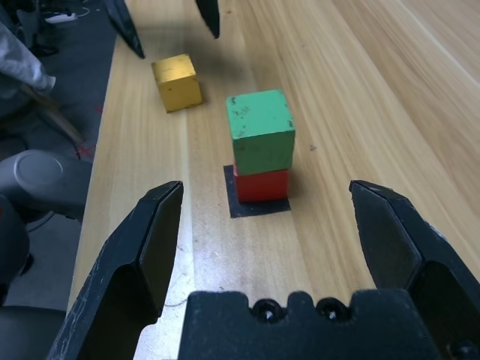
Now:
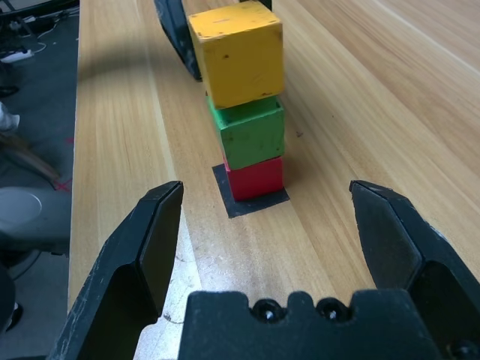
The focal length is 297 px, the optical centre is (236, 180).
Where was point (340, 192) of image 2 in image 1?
[340, 211]
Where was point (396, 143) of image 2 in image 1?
[404, 173]
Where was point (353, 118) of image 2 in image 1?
[368, 140]
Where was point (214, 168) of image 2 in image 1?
[225, 167]
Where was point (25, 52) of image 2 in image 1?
[69, 14]
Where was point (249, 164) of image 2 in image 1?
[256, 172]
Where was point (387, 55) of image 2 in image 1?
[416, 81]
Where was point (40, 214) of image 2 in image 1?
[60, 179]
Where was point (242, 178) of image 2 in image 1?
[248, 183]
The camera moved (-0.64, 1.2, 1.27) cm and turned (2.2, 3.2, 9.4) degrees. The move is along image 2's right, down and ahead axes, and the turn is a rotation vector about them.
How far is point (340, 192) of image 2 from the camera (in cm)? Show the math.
Match in image 1: (340, 211)
Lens distortion: small
Corrected for the turn = (340, 211) rotated by (-2.2, -3.2, -9.4) degrees = (327, 206)
Disparity in y = 206 - 192 = 14 px
Pixels from centre = 206 - 180 = 26 px
Depth = (focal length × move down - pixels from centre × move ahead) / disparity = (297 × 1.2 - 26 × 1.27) / 14 = (356.4 - 33.02) / 14 = 323.38 / 14 = 23.1 cm
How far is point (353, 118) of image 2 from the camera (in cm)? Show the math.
Match in image 1: (368, 140)
Lens distortion: small
Corrected for the turn = (368, 140) rotated by (-2.2, -3.2, -9.4) degrees = (341, 133)
Disparity in y = 133 - 118 = 15 px
Pixels from centre = 133 - 180 = -47 px
Depth = (focal length × move down - pixels from centre × move ahead) / disparity = (297 × 1.2 - (-47) × 1.27) / 15 = (356.4 - (-59.69)) / 15 = 416.09 / 15 = 27.7 cm
